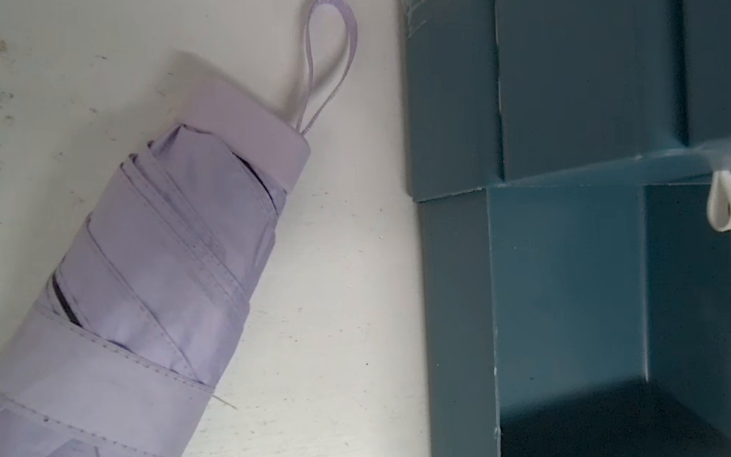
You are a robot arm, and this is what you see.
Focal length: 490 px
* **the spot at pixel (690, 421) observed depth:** 31 cm
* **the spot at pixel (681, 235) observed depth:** 31 cm
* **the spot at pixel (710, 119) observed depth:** 12 cm
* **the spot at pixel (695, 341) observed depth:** 30 cm
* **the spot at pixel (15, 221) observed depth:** 20 cm
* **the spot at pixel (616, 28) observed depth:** 15 cm
